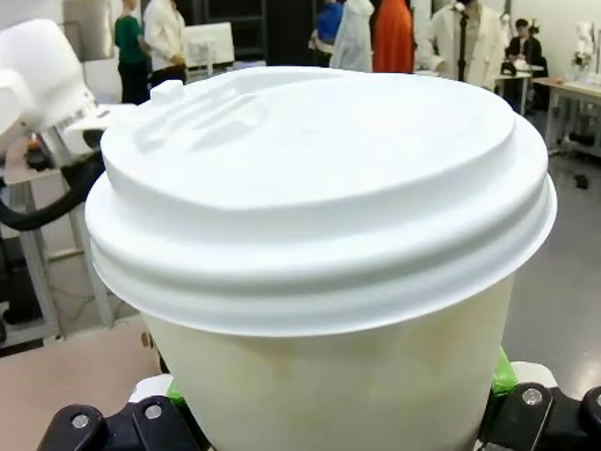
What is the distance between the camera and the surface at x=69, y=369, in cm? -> It's 80.6 centimetres away.
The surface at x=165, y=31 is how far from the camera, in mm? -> The depth is 3918 millimetres.
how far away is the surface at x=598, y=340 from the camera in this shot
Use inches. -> Close to 80.1 inches.
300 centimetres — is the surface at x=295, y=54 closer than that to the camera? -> No
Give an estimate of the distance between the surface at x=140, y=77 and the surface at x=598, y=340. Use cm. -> Just about 436.2 centimetres.
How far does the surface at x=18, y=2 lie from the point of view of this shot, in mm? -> Estimated at 5068 millimetres.
